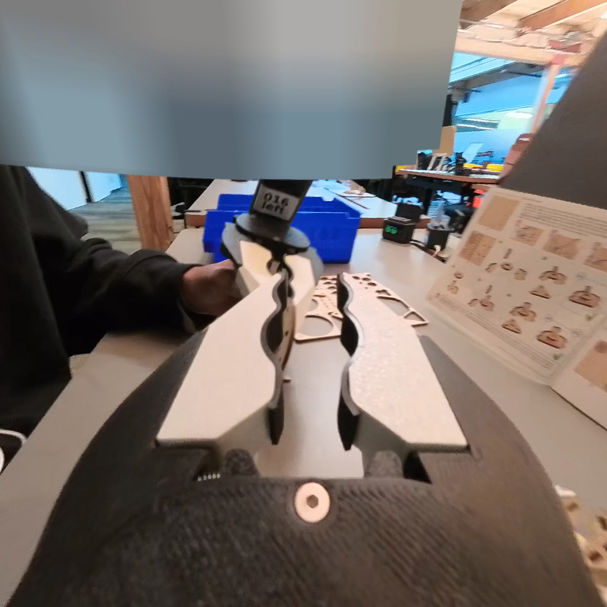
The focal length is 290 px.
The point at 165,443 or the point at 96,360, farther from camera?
point at 96,360
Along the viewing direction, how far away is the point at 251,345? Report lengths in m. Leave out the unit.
0.089
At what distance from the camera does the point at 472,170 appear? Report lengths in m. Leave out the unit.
2.442
